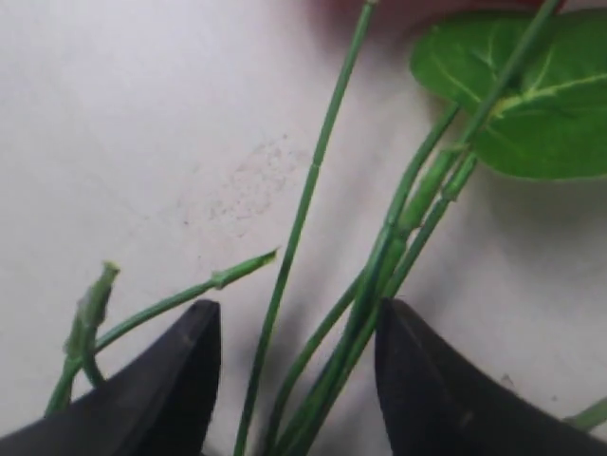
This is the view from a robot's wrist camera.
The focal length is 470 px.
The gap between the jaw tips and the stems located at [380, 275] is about three centimetres.
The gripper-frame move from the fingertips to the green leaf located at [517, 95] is five centimetres to the right, six centimetres up and one centimetre forward.
